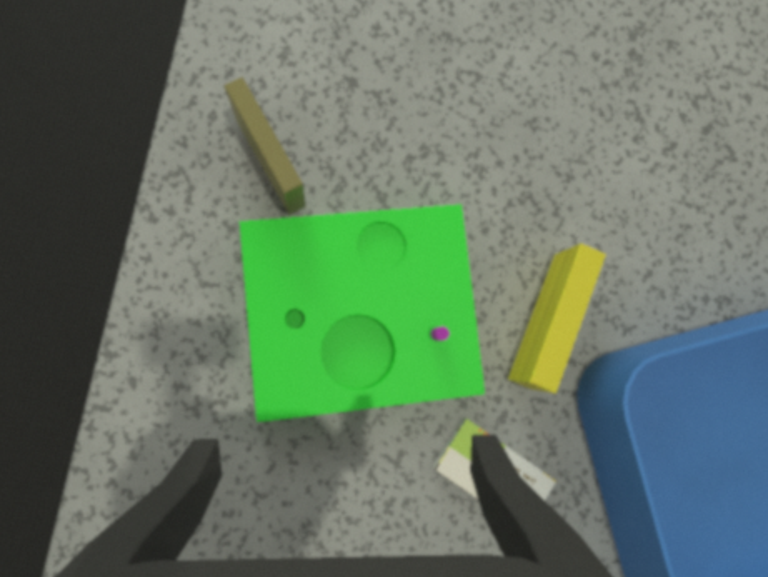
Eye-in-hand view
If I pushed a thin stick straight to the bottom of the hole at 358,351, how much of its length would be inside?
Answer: Around 1.1 centimeters.
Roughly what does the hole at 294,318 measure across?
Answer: Around 1.3 centimeters.
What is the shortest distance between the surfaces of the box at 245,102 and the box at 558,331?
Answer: Around 17.8 centimeters.
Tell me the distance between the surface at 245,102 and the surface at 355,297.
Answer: Around 13.9 centimeters.
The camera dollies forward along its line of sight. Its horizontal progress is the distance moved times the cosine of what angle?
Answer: Around 80°.
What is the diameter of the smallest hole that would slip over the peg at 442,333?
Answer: Around 0.9 centimeters.
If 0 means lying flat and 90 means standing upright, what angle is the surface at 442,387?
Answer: Around 0°.
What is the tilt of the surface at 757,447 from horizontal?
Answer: Around 0°.
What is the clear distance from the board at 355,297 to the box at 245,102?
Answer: Around 0.5 centimeters.
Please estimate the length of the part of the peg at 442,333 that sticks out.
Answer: Around 1.6 centimeters.
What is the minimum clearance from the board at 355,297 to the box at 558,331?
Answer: Around 2.2 centimeters.
